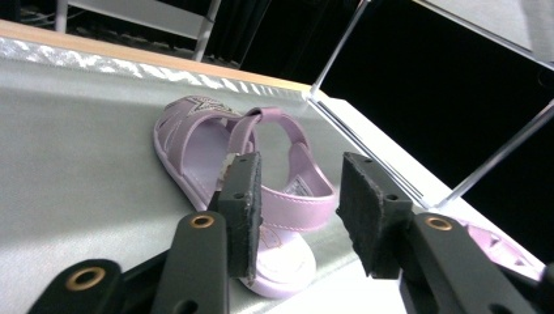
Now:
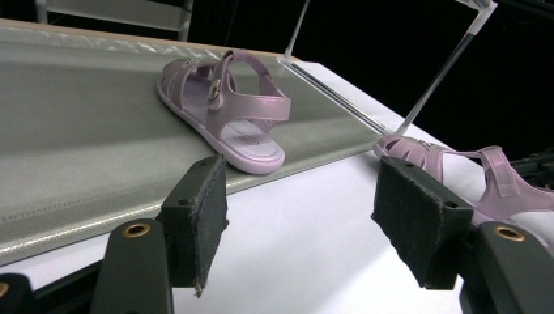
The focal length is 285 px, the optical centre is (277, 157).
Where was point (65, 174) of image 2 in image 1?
out of view
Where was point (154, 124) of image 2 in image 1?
[138, 194]
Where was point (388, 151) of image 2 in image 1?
hidden
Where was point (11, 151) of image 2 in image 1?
out of view
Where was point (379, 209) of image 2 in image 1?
on the gripper
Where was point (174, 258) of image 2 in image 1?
on the gripper
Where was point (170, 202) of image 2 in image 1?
on the gripper
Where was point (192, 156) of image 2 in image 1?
hidden
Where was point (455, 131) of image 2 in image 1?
hidden
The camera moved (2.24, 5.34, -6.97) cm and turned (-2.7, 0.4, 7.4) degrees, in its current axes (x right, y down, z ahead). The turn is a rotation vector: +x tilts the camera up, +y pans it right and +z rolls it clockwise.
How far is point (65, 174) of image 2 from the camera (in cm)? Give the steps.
Same point in image 1: out of view, so can't triangulate
Depth by eye: about 17.3 cm
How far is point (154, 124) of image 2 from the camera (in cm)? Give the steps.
Same point in image 1: (138, 194)
Lens distortion: small
With the camera's turn undone = (138, 194) rotated by (2.7, -0.4, -7.4) degrees = (141, 198)
Shift in y = 198 - 124 = 74 px
Pixels from centre = 198 - 157 = 41 px
Depth = (focal length * move down - pixels from centre * move ahead) / shift = (285 * 5.34 - 41 * (-6.97)) / 74 = (1521.9 - (-285.77)) / 74 = 1807.67 / 74 = 24.4 cm
